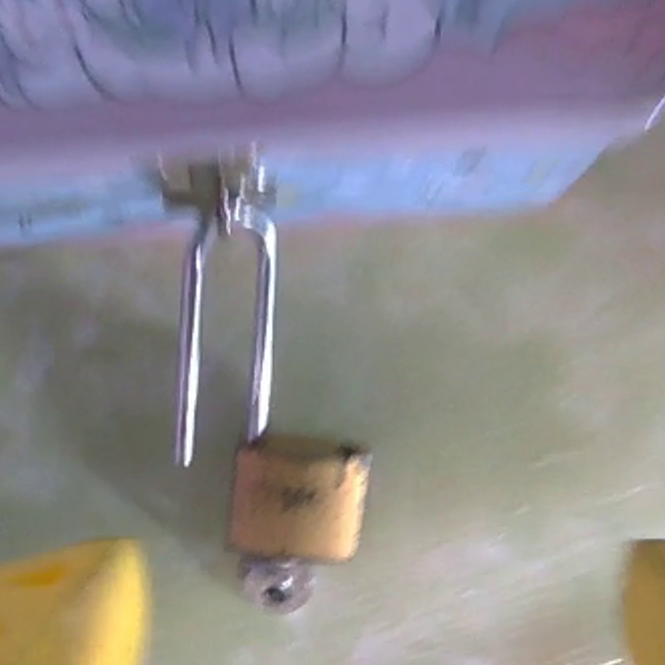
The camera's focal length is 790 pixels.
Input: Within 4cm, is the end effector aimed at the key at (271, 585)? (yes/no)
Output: No
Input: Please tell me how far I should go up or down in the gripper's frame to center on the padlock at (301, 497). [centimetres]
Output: 5.5cm down
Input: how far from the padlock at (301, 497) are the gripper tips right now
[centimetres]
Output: Approx. 8.4cm
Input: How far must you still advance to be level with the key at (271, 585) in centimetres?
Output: Approx. 6.0cm
